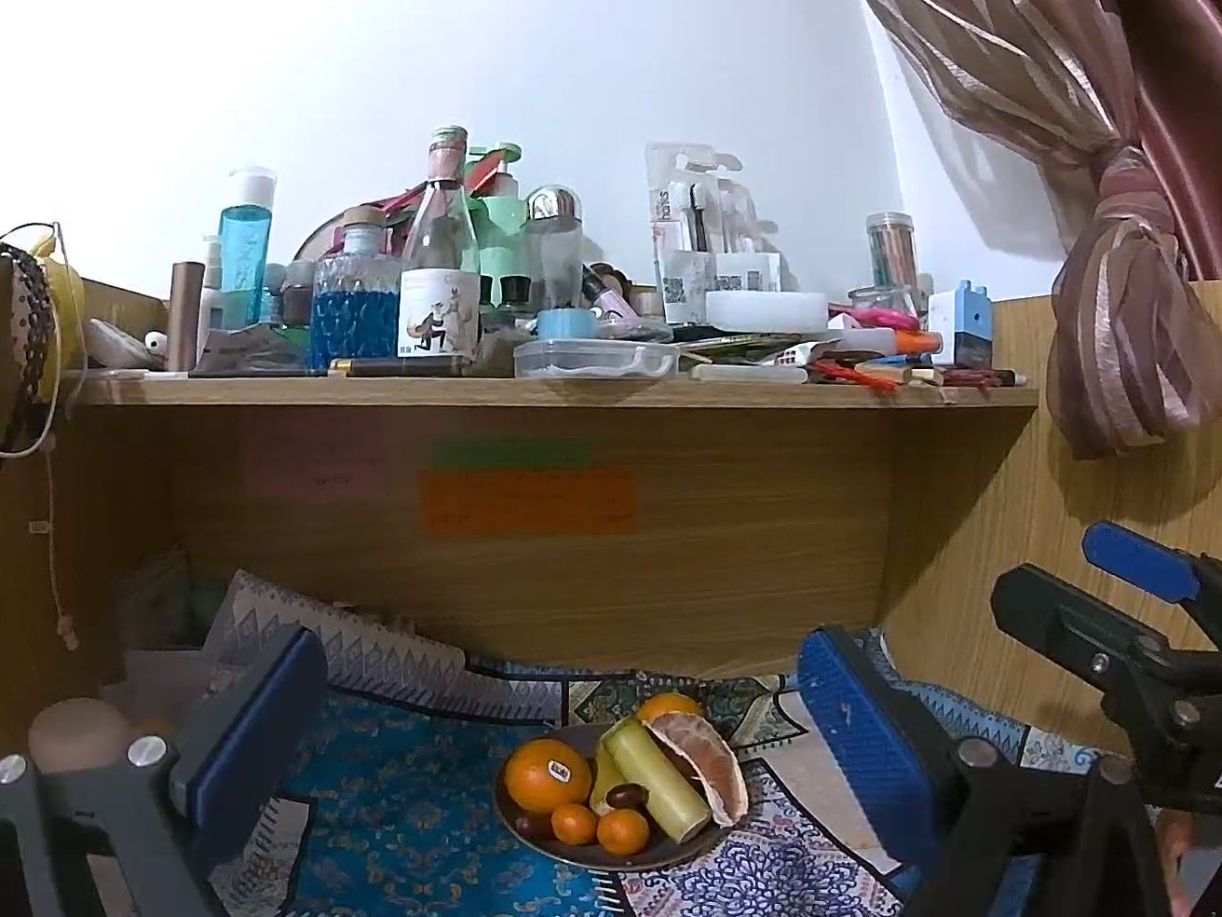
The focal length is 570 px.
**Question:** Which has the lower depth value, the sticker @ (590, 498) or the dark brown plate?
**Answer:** dark brown plate

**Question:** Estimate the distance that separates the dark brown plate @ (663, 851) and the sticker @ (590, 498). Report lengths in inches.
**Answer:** 12.6

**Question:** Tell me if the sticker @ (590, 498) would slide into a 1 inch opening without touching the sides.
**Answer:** No

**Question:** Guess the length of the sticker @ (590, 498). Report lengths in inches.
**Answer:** 8.1

